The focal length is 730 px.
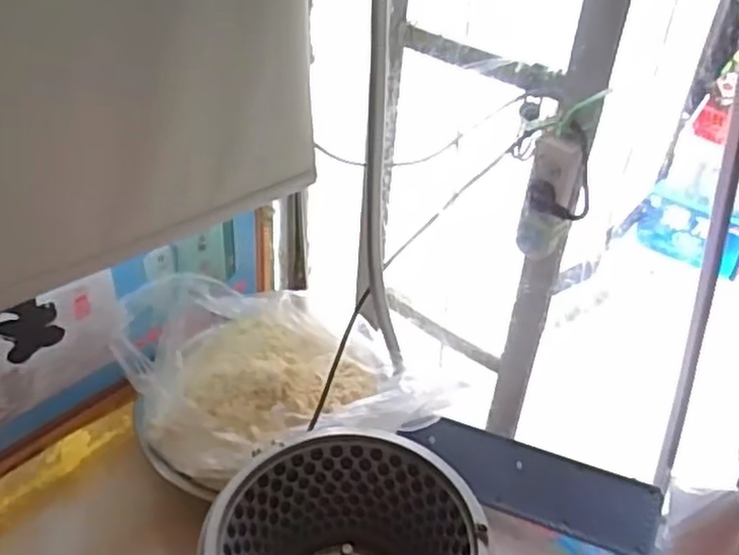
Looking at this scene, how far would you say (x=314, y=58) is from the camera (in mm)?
1137

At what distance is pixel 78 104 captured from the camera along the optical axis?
2.886 ft

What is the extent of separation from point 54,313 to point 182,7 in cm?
45.2

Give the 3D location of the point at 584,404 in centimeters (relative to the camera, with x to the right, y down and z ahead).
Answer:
(73.3, 43.3, 247.3)

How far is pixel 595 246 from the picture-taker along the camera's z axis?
237.3 cm

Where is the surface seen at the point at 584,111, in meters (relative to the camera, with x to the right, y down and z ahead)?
(0.253, -0.194, 0.853)

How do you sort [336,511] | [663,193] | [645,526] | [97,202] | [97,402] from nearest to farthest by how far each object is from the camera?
[336,511] → [97,202] → [645,526] → [97,402] → [663,193]

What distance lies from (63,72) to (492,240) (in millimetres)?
992

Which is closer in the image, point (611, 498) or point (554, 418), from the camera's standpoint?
point (611, 498)

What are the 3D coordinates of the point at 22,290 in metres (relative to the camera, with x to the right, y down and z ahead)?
(-0.454, 0.017, 0.951)

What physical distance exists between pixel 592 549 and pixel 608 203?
1483 mm

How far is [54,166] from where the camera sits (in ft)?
2.945

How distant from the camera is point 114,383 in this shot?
1.161m

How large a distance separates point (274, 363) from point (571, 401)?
1639 millimetres

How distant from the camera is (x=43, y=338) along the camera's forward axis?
101.3 centimetres

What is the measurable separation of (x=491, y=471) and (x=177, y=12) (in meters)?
0.788

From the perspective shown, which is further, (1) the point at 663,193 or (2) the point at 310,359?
(1) the point at 663,193

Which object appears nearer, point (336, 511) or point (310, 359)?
point (336, 511)

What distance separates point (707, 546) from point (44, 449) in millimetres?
941

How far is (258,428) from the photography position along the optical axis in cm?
101.4

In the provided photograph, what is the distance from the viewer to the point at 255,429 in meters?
1.002

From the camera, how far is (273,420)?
1.028 metres

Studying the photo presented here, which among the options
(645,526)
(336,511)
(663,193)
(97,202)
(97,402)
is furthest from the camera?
(663,193)
